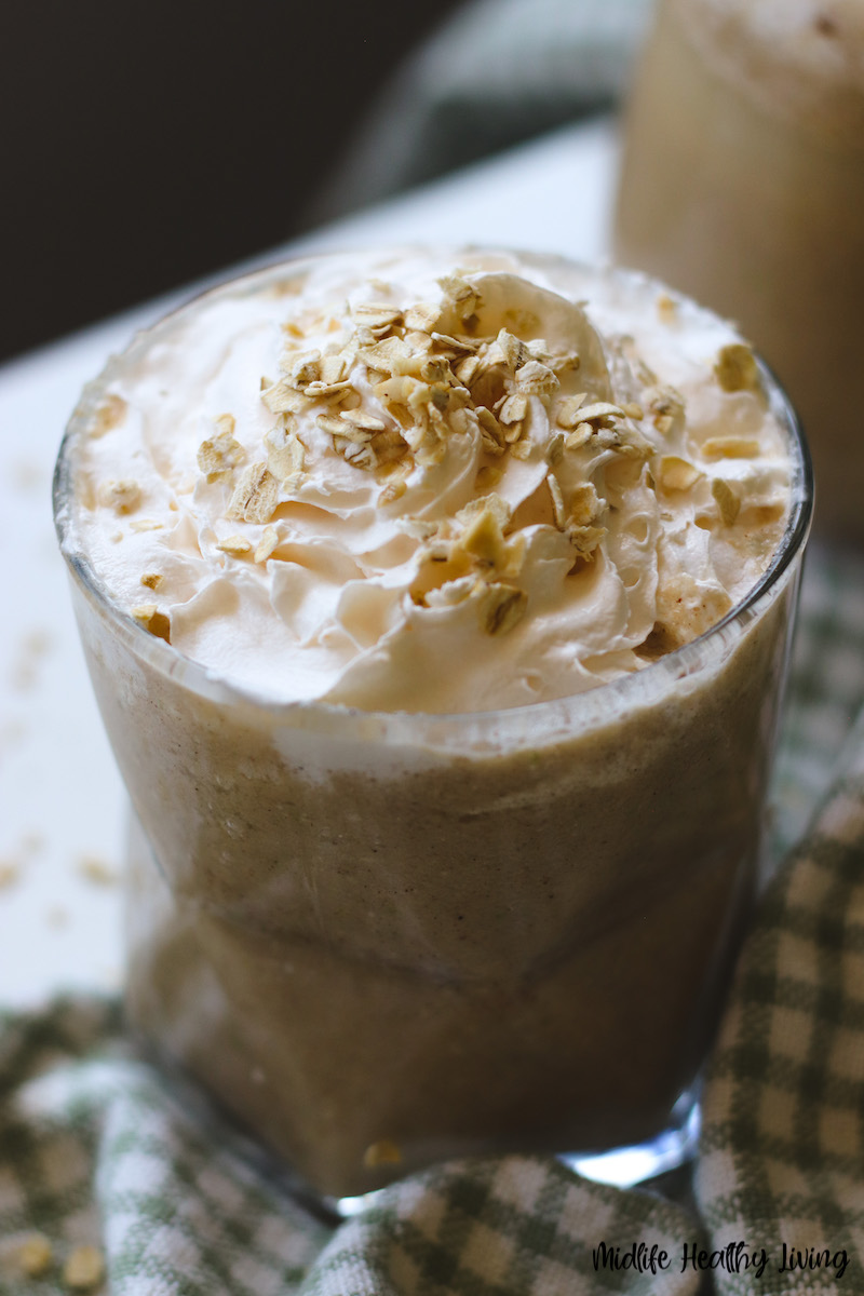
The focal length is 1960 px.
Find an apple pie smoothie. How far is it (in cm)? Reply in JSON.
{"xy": [437, 691], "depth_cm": 22.0}
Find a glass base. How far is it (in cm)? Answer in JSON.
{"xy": [599, 1162], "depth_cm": 28.0}
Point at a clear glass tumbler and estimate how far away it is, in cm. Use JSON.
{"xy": [437, 882], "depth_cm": 23.2}
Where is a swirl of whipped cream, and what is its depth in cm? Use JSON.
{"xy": [433, 480], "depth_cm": 22.7}
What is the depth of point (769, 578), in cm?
23.0
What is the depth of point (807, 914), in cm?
27.8
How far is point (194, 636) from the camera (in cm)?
22.7
